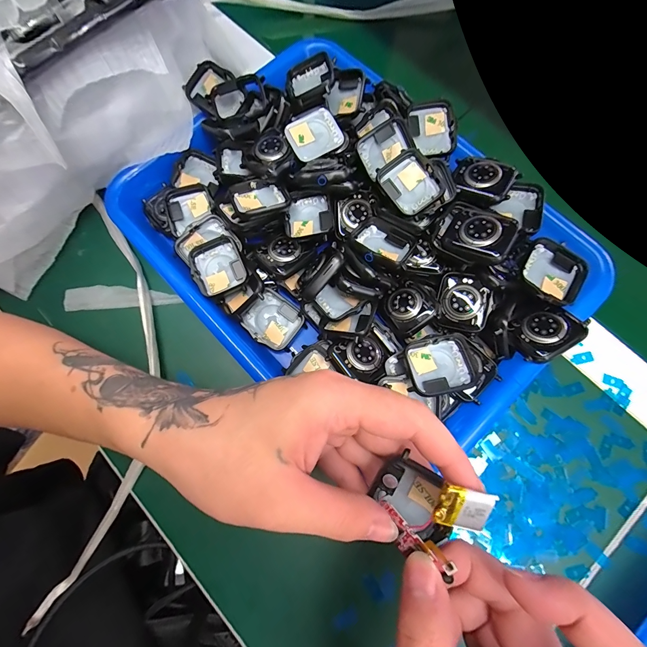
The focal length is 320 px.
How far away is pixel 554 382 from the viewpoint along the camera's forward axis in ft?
0.788

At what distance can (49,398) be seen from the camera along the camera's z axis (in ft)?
0.526

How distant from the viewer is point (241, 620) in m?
0.209

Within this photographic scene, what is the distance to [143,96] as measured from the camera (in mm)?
239

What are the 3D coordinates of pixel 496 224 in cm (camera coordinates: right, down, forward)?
(11.3, -6.5, 20.8)

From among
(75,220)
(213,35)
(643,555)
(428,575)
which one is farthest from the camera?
(213,35)

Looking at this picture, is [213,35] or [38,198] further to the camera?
[213,35]

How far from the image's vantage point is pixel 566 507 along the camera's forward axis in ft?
0.722

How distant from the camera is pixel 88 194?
0.860 feet

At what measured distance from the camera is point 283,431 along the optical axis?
130 millimetres

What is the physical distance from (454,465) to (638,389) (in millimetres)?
208

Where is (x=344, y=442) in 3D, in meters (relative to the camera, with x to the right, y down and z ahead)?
(0.011, 0.064, 0.171)

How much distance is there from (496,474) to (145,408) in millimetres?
232

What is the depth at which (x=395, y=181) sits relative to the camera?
237 millimetres

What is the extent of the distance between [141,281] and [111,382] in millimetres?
119

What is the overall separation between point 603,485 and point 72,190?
45.1 centimetres

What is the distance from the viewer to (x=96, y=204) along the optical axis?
0.272 metres

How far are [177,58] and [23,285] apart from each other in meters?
0.219

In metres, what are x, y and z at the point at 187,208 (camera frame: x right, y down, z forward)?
(-0.112, -0.095, 0.261)

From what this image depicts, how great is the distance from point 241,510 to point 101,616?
21.2 cm

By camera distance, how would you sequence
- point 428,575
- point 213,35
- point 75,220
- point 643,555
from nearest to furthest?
point 428,575 → point 643,555 → point 75,220 → point 213,35

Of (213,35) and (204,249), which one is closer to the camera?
(204,249)

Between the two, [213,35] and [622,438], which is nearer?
[622,438]
